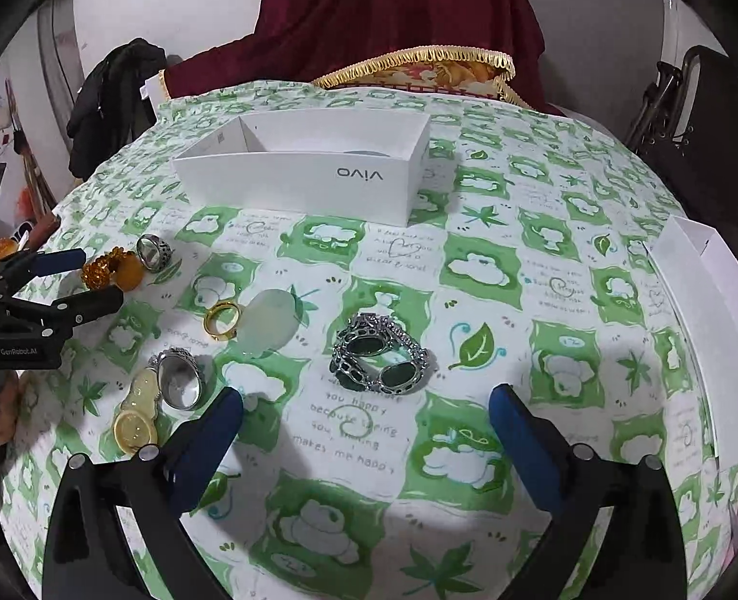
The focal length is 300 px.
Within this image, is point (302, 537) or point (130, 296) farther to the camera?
point (130, 296)

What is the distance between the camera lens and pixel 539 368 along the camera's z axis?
4.43 inches

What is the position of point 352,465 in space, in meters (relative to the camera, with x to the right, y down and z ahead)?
(-0.006, 0.058, 0.093)

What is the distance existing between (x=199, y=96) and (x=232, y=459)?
0.640m

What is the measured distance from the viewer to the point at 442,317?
0.433 ft

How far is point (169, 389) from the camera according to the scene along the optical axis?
0.363 feet

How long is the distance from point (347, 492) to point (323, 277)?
0.101 metres

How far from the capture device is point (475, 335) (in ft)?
0.410

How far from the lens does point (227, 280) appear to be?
0.496 feet

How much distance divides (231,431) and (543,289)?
0.161 metres

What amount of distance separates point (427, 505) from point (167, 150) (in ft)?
1.539

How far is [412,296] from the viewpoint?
0.459ft

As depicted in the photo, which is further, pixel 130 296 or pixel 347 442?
pixel 130 296

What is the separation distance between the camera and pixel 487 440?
0.096 m

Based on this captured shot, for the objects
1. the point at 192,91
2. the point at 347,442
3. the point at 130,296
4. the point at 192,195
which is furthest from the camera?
the point at 192,91

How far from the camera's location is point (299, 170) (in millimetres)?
160

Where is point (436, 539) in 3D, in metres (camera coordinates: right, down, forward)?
(0.023, 0.081, 0.074)

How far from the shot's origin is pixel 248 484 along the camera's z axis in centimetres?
8.7

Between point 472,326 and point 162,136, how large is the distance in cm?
56.9

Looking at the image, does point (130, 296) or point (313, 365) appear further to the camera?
point (130, 296)

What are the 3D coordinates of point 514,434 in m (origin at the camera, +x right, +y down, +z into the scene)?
(0.048, 0.043, 0.081)

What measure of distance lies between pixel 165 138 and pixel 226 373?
18.85 inches

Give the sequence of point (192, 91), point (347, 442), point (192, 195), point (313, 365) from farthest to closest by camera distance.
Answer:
1. point (192, 91)
2. point (192, 195)
3. point (313, 365)
4. point (347, 442)
